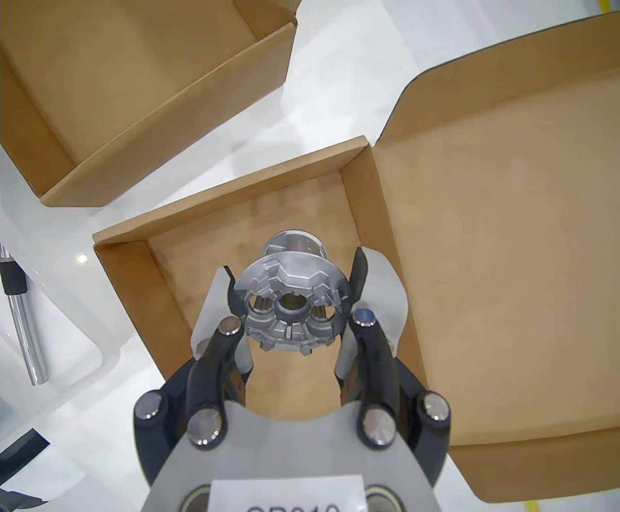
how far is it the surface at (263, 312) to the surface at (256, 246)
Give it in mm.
Best guess: 130mm.
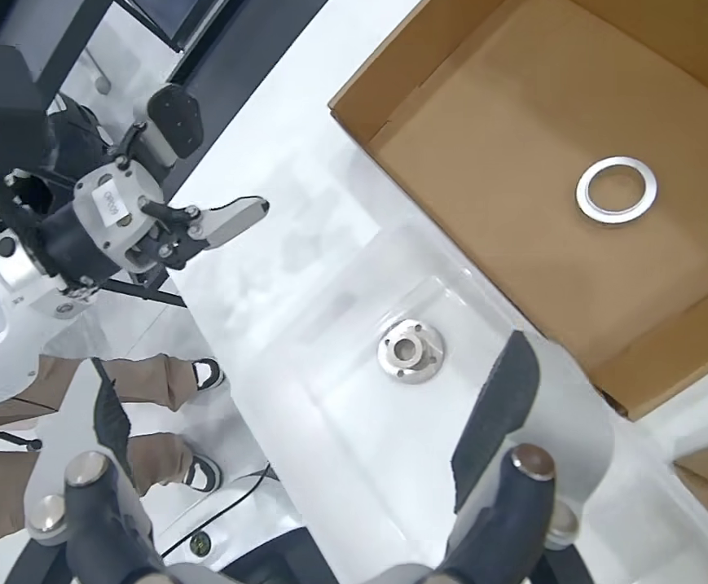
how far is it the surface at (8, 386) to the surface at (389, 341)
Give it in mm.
Best guess: 314mm.
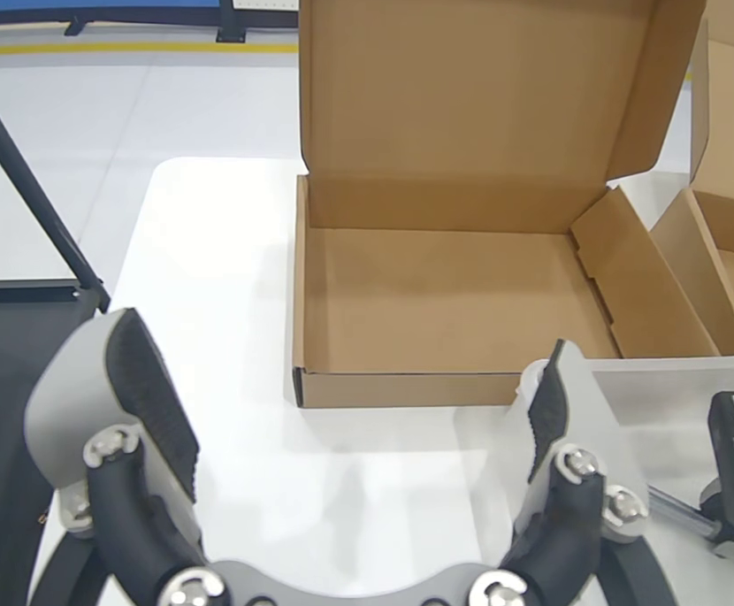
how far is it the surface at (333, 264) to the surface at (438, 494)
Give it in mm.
Best guess: 231mm.
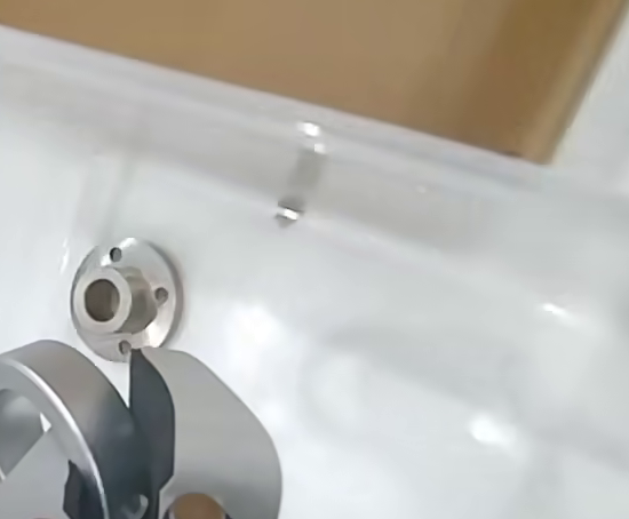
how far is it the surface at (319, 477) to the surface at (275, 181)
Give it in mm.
Best guess: 125mm.
